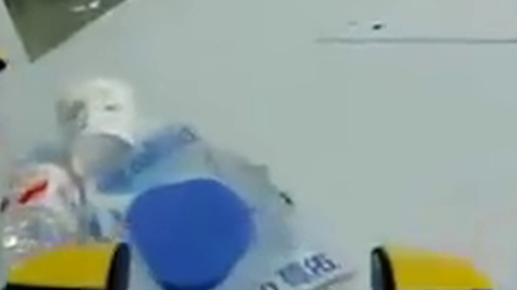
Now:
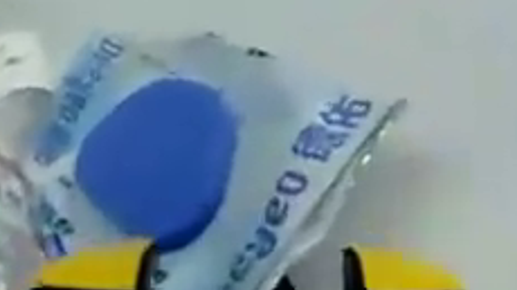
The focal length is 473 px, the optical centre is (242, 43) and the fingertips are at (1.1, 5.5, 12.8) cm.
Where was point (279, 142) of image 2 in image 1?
[273, 263]
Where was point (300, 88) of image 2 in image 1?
[300, 236]
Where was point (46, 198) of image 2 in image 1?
[96, 218]
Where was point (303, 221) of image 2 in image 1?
out of view
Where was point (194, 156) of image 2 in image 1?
[214, 245]
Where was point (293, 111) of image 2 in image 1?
[290, 247]
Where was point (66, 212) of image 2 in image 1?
[109, 234]
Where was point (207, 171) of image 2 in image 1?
[220, 259]
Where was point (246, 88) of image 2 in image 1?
[267, 218]
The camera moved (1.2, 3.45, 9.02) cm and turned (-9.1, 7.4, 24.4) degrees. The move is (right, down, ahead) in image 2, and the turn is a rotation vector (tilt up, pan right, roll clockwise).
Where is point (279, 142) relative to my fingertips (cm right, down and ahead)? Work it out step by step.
Match in image 1: (273, 263)
Lens distortion: too large to triangulate
Depth: about 15.3 cm
Right of the camera = (x - centre x) * depth / focal length = (279 - 242) * 15.3 / 473 = 1.2 cm
Down from the camera = (y - centre y) * depth / focal length = (142 - 43) * 15.3 / 473 = 3.2 cm
From the fingertips = (right, down, depth) - fingertips = (1.2, 3.2, 15.3) - (1.1, 5.5, 12.8) = (0.1, -2.3, 2.5) cm
Would closing now pinch that exact spot? no
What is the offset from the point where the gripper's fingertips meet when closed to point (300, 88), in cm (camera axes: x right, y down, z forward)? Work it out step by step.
Match in image 1: (300, 236)
Lens distortion: too large to triangulate
Depth: about 17.1 cm
Right of the camera = (x - centre x) * depth / focal length = (300 - 242) * 17.1 / 473 = 2.1 cm
Down from the camera = (y - centre y) * depth / focal length = (88 - 43) * 17.1 / 473 = 1.6 cm
From the fingertips = (right, down, depth) - fingertips = (2.1, 1.6, 17.1) - (1.1, 5.5, 12.8) = (1.0, -3.9, 4.3) cm
Would closing now pinch that exact spot? no
